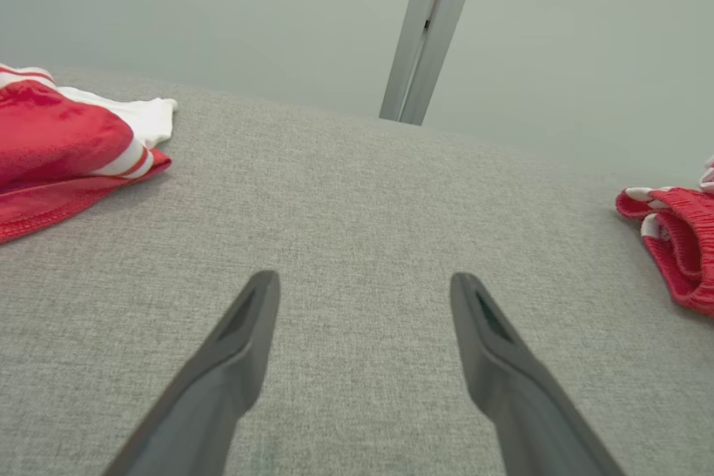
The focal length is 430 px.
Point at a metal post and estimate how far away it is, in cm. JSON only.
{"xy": [432, 44], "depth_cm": 63.3}
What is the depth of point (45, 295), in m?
0.167
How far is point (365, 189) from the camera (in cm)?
27.2
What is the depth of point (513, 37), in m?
0.634
